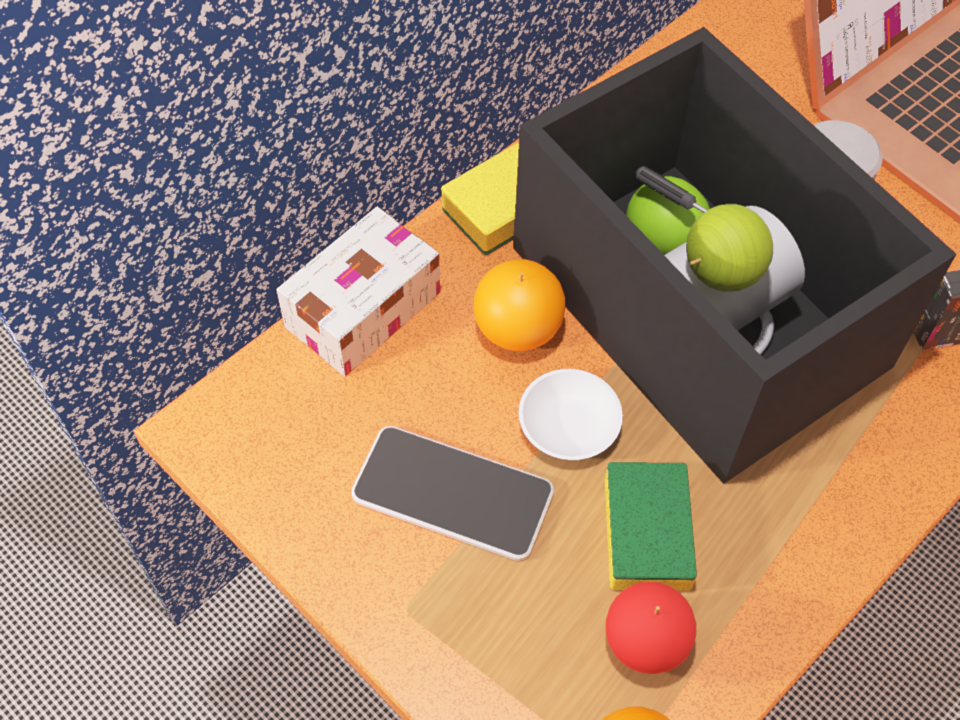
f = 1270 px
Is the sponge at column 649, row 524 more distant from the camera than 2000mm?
No.
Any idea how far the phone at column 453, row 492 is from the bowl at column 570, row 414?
126mm.
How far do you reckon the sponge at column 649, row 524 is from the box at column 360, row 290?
315mm.
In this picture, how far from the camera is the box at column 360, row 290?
1089mm.
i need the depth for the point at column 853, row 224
1050mm.
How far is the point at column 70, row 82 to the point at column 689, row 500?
614mm.
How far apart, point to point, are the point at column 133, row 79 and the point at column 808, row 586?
712mm.
